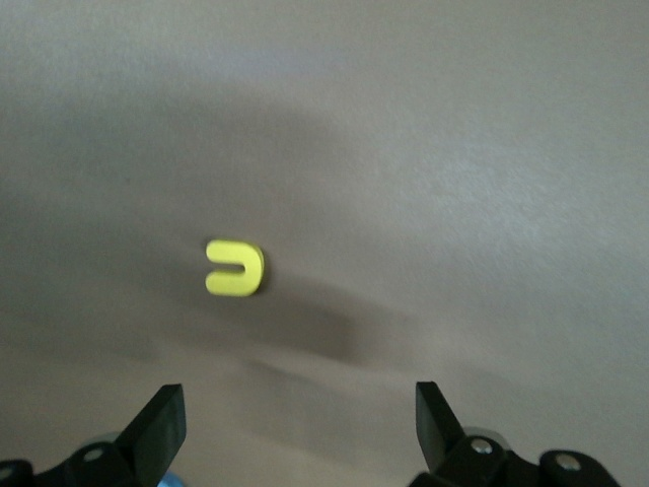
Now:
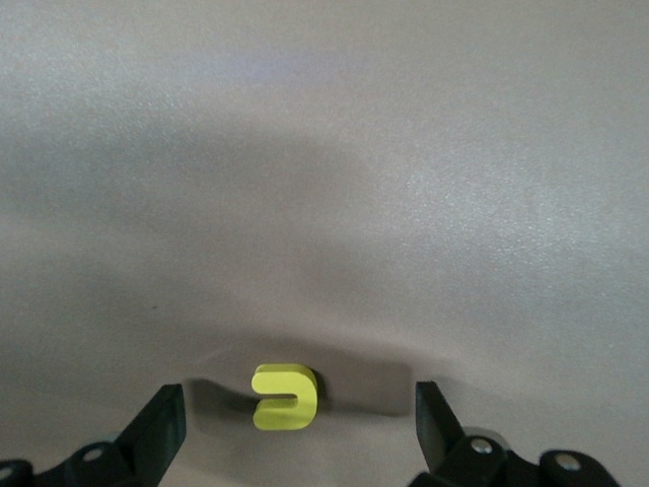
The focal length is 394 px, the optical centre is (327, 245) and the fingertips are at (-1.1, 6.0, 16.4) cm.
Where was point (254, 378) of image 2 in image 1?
[209, 247]
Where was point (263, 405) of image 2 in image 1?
[214, 273]
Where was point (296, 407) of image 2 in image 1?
[243, 276]
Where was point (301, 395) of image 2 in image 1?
[248, 265]
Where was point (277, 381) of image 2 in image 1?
[229, 251]
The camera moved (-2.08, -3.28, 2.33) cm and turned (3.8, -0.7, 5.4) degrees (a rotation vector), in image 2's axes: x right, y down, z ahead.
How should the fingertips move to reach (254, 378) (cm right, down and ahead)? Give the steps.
In image 1: (209, 247)
Lens distortion: small
Corrected for the turn = (209, 247) rotated by (-3.8, 0.7, -5.4) degrees = (216, 284)
Disparity in y = 284 - 378 = -94 px
Pixels from centre = 284 - 245 = 39 px
Depth = (focal length * move down - pixels from centre * move ahead) / disparity = (394 * (-3.28) - 39 * 2.33) / (-94) = (-1292.32 - 90.87) / (-94) = -1383.19 / (-94) = 14.7 cm
Right of the camera = (x - centre x) * depth / focal length = (254 - 327) * 14.7 / 394 = -2.7 cm
Down from the camera = (y - centre y) * depth / focal length = (378 - 245) * 14.7 / 394 = 5.0 cm
Offset = (right, down, depth) - fingertips = (-2.7, 5.0, 14.7) - (-1.1, 6.0, 16.4) = (-1.6, -1.0, -1.7) cm
Between the fingers? maybe
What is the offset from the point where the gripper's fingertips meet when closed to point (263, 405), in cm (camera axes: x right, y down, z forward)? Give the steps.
In image 1: (214, 273)
Lens distortion: small
Corrected for the turn = (214, 273) rotated by (-3.8, 0.7, -5.4) degrees = (223, 310)
Disparity in y = 310 - 405 = -95 px
Pixels from centre = 310 - 245 = 65 px
Depth = (focal length * move down - pixels from centre * move ahead) / disparity = (394 * (-3.28) - 65 * 2.33) / (-95) = (-1292.32 - 151.45) / (-95) = -1443.77 / (-95) = 15.2 cm
Right of the camera = (x - centre x) * depth / focal length = (263 - 327) * 15.2 / 394 = -2.5 cm
Down from the camera = (y - centre y) * depth / focal length = (405 - 245) * 15.2 / 394 = 6.2 cm
Offset = (right, down, depth) - fingertips = (-2.5, 6.2, 15.2) - (-1.1, 6.0, 16.4) = (-1.4, 0.2, -1.2) cm
Between the fingers? yes
